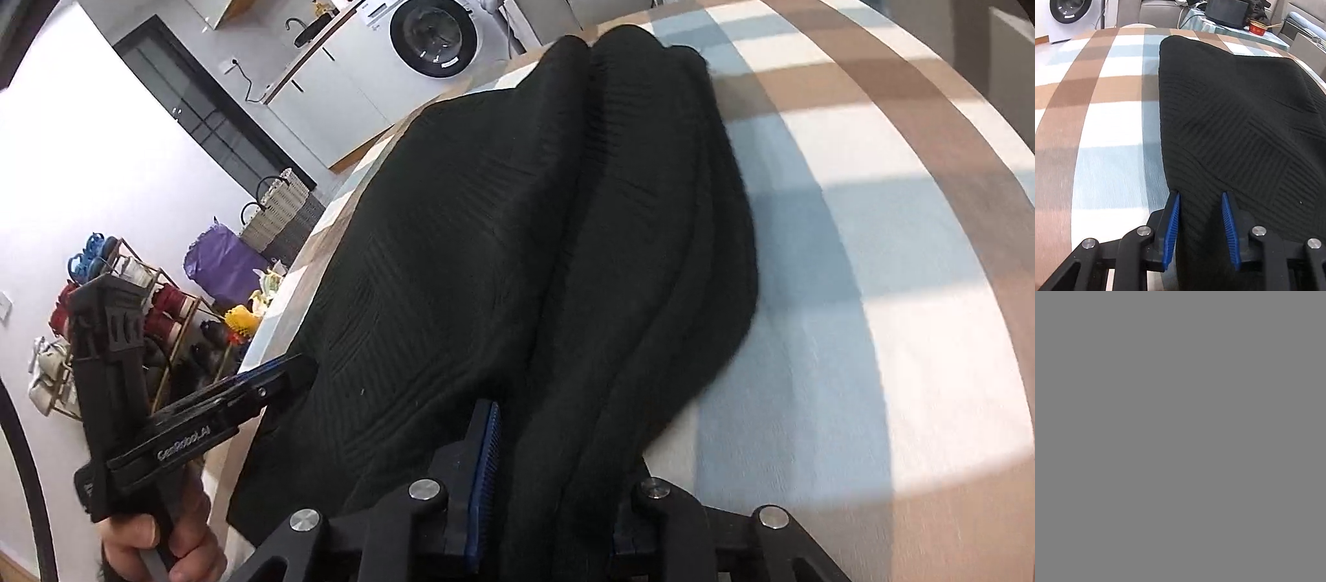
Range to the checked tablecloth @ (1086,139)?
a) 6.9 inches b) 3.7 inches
a
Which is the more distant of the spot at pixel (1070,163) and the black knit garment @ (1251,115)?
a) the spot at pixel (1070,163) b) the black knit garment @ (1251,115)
b
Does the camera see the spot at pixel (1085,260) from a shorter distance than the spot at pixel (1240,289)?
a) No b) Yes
b
